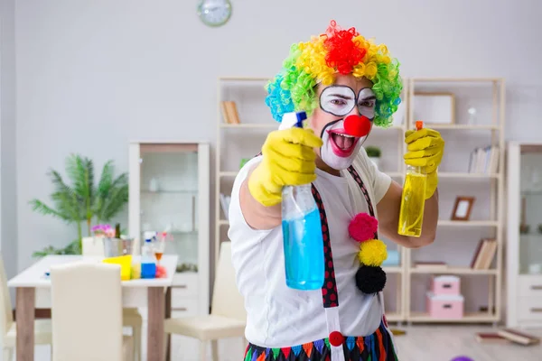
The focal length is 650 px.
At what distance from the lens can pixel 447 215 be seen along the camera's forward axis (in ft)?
17.5

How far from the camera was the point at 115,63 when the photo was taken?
5.26 m

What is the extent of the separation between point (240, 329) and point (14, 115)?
2.91 metres

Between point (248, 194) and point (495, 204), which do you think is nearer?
point (248, 194)

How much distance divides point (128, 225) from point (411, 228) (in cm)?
382

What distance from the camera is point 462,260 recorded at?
5.39m

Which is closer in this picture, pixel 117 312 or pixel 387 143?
pixel 117 312

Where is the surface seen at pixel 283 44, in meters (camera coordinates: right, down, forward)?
(0.10, -1.12, 5.29)

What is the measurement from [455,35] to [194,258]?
2802 mm

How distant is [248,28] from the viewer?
528cm

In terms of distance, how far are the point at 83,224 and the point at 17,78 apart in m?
1.30

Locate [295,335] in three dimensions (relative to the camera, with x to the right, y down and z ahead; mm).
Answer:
(51, 319, 1326)

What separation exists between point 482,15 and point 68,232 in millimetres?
3867

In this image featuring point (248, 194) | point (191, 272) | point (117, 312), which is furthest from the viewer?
point (191, 272)

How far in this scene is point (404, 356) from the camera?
418cm

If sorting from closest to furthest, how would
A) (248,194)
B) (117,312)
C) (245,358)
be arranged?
(248,194), (245,358), (117,312)

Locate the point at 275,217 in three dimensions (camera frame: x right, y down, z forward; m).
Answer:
(0.01, 0.07, 1.21)

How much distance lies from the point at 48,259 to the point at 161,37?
2.16m

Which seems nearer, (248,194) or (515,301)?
(248,194)

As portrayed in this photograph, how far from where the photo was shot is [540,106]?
17.6 ft

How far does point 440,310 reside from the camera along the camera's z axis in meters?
5.09

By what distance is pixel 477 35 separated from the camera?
17.5 feet

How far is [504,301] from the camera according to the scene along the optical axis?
5324 mm
